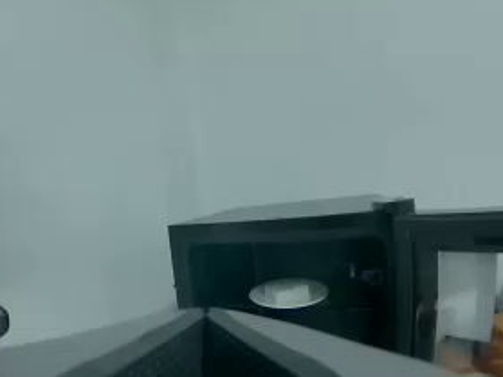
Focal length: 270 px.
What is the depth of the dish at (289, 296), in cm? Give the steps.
True size ≈ 15.2 cm
Edges: (249, 294), (327, 294)
Size in pixels = 327 − 249 = 78 px
Distance = focal length × true size ÷ size in pixels = 270 × 15.2 ÷ 78 = 52.6 cm
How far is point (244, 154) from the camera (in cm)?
92.9
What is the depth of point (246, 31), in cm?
92.9
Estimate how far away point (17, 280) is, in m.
0.533
